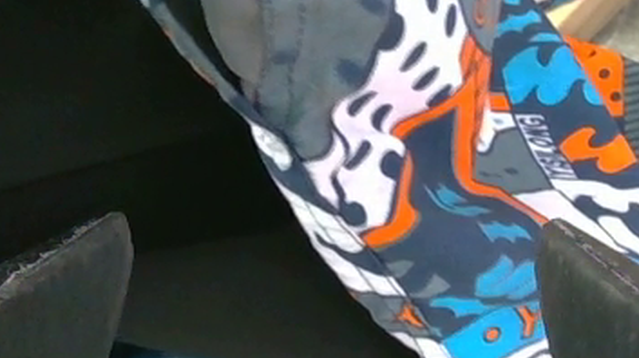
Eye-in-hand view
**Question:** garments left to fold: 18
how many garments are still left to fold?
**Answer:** 18 garments

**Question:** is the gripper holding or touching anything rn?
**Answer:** It doesn't look like it's gripping anything, though patterned fabric lies between and behind the jaws.

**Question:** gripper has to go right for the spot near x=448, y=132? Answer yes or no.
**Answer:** yes

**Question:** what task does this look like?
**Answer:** It looks like handling a piece of patterned fabric, maybe a garment, but the exact task isn't clear.

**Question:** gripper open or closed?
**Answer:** It's open, with the two jaws wide apart.

